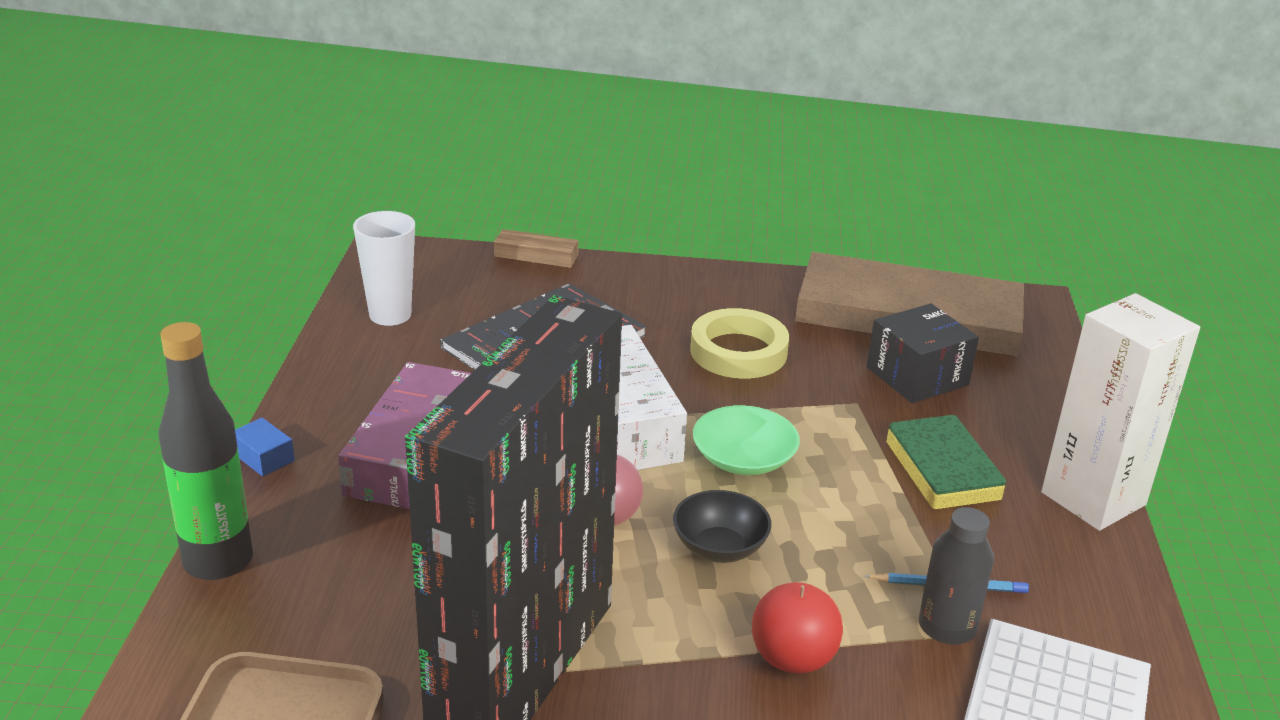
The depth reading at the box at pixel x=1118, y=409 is 1.22 m.
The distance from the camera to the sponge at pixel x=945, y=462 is 1.32 m.
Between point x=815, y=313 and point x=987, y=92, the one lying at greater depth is point x=987, y=92.
